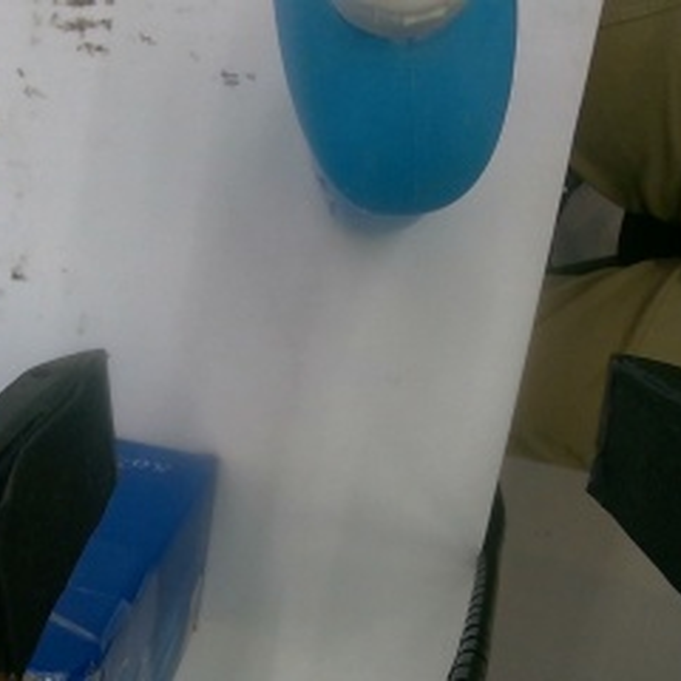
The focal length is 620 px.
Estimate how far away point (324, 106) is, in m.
0.135
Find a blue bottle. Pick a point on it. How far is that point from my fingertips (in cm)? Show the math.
Where the fingertips would meet: pixel (345, 381), depth ≈ 11.4 cm
Blue bottle: pixel (398, 63), depth ≈ 12.1 cm
Ahead = object depth − fingertip depth = 12.1 − 11.4 = 0.7 cm
Right of the fingertips ≈ 1.1 cm
Down from the fingertips ≈ -6.2 cm
Distance = √(ahead² + right² + down²) = √(0.7² + 1.1² + (-6.2)²) = 6.3 cm
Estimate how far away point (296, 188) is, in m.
0.296
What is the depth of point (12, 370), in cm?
32.0
